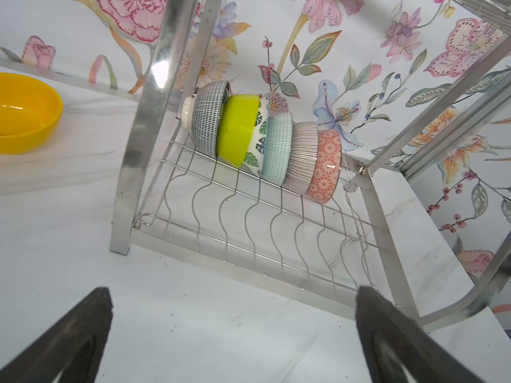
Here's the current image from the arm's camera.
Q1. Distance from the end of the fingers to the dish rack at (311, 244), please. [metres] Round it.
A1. Approximately 0.35 metres.

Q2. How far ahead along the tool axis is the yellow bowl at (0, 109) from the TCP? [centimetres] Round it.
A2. 26 centimetres from the fingertips.

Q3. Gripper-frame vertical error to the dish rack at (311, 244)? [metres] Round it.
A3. It's 0.21 metres down in the gripper's frame.

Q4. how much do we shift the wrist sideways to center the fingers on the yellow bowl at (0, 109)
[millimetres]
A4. It comes to 299 millimetres to the left.

